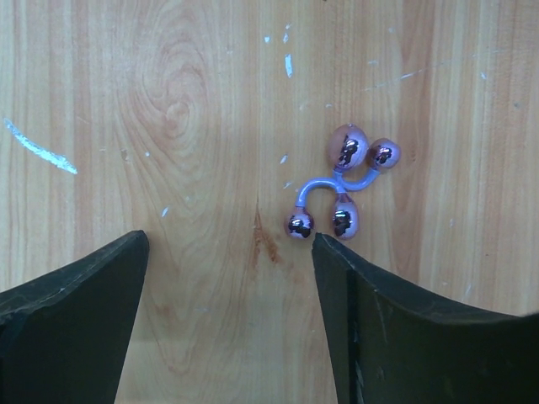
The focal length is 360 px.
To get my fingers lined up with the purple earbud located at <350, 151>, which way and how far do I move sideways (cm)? Right: 4.9 centimetres.
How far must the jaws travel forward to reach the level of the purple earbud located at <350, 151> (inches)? 1.1 inches.
